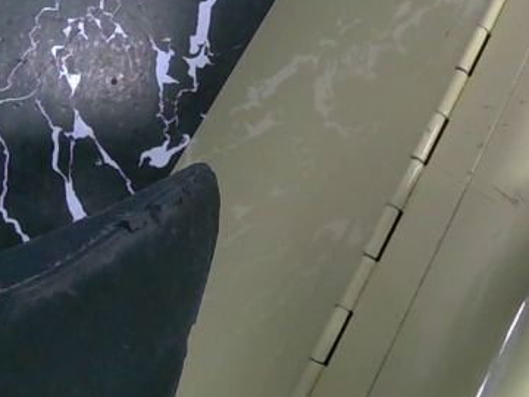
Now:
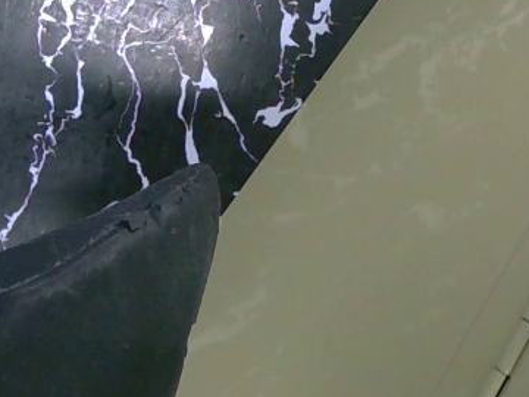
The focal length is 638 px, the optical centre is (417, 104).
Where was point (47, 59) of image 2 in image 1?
out of view
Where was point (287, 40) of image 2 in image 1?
[164, 78]
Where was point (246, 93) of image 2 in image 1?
[126, 137]
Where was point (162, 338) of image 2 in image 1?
on the gripper
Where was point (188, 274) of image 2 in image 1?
on the gripper
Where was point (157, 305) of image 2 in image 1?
on the gripper
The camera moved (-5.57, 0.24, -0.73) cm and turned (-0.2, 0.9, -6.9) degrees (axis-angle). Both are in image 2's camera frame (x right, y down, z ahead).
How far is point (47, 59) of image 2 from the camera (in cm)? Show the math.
Same point in image 1: out of view, so can't triangulate
Estimated depth ≈ 23.4 cm
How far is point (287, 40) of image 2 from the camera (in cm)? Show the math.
Same point in image 1: (164, 78)
Lens distortion: small
Corrected for the turn = (164, 78) rotated by (0.2, -0.9, 6.9) degrees = (157, 45)
Disparity in x = 157 - 287 = -130 px
Pixels from centre = 157 - 417 = -260 px
Depth = (focal length * move right - pixels from centre * move ahead) / disparity = (638 * (-5.57) - (-260) * (-0.73)) / (-130) = (-3553.66 - 189.8) / (-130) = -3743.46 / (-130) = 28.8 cm
